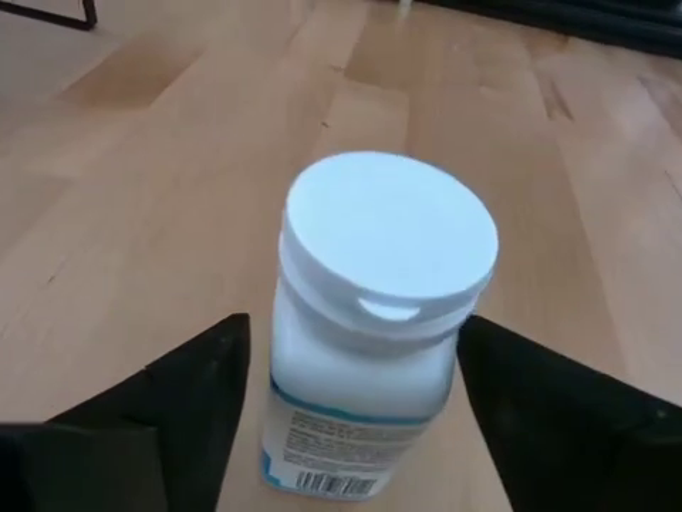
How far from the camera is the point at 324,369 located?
0.088 meters

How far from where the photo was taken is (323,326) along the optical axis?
8.3 centimetres

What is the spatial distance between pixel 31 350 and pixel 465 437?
0.140m

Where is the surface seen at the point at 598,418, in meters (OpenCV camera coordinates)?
(0.034, 0.021, 0.062)

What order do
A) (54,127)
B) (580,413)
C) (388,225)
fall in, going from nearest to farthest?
1. (580,413)
2. (388,225)
3. (54,127)

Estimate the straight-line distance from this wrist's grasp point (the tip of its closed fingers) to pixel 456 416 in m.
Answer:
0.063

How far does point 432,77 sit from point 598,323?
0.702 feet

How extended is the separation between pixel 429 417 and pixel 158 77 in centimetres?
25.7

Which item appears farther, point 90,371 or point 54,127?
point 54,127

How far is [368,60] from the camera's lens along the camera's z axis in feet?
1.105

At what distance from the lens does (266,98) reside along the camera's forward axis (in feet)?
0.894

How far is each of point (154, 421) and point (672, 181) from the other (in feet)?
1.079

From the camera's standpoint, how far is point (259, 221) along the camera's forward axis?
0.198 m

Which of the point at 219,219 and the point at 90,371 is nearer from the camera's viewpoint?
the point at 90,371

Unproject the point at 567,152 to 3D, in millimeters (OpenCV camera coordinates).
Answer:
(138, -63, 291)

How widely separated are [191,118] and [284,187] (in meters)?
0.073

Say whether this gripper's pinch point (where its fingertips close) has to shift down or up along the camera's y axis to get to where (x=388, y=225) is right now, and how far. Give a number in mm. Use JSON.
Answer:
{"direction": "up", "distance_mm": 26}

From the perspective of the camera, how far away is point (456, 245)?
0.277 feet

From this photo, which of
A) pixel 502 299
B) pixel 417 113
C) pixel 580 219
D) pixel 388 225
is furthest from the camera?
pixel 417 113

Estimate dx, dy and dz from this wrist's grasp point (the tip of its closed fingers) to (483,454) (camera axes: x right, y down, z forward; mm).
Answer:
(41, 41, 34)

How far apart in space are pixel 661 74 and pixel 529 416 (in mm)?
462

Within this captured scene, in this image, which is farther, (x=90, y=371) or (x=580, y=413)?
(x=90, y=371)

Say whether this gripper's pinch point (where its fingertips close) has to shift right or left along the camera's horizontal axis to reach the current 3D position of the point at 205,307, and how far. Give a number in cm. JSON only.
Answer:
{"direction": "left", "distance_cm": 5.2}

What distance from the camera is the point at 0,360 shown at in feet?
0.438

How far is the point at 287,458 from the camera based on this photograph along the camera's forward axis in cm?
11.1

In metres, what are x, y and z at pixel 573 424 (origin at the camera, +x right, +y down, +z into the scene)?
(0.032, 0.023, 0.065)

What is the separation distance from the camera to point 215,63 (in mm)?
293
